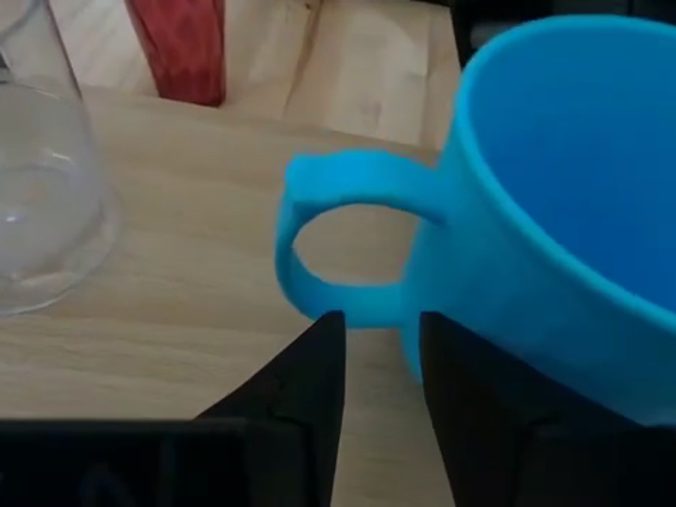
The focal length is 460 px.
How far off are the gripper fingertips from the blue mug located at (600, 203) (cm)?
7.7
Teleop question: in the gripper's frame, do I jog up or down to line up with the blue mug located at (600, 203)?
up
